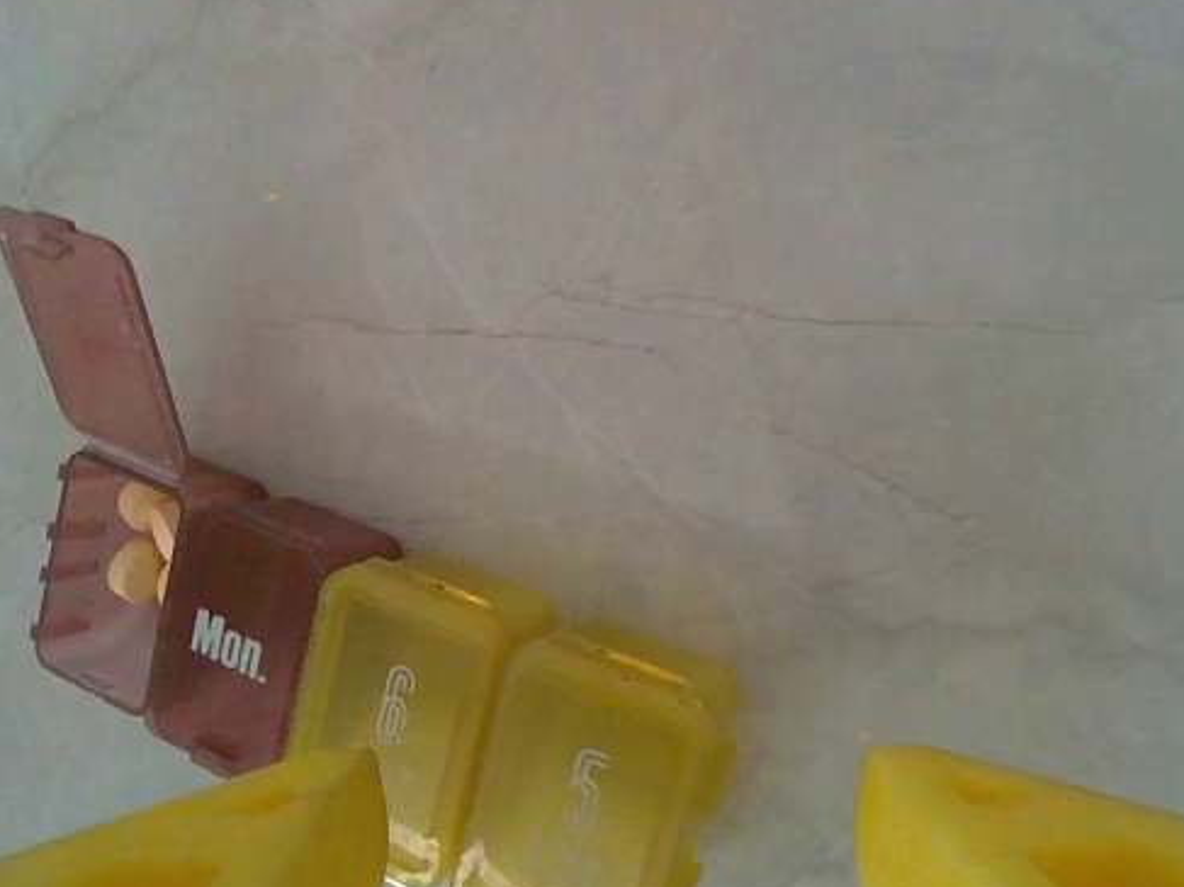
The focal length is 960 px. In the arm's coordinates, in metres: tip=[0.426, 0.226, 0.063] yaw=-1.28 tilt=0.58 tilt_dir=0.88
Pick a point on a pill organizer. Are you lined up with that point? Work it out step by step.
Pill organizer: pixel (416, 635)
Where the gripper would land: (690, 733)
Offset right in the picture ≈ -0.037 m
Offset up in the picture ≈ 0.010 m
Picture right, in the arm's axes = (cos(yaw), sin(yaw)) = (cos(-1.28), sin(-1.28)) = (0.287, -0.958)
Picture up, in the arm's axes = (-sin(yaw), cos(yaw)) = (0.958, 0.287)
Move = offset right × picture right + offset up × picture up = -0.037 × (0.287, -0.958) + 0.010 × (0.958, 0.287) = (-0.001, 0.038) m
Target = tip + move = (0.426, 0.226) + (-0.001, 0.038) = (0.425, 0.264) m
Length of the move = √((-0.001)² + 0.038²) = 0.038 m
Lined up (within 0.02 m)? 0.038 ≥ 0.02, so no
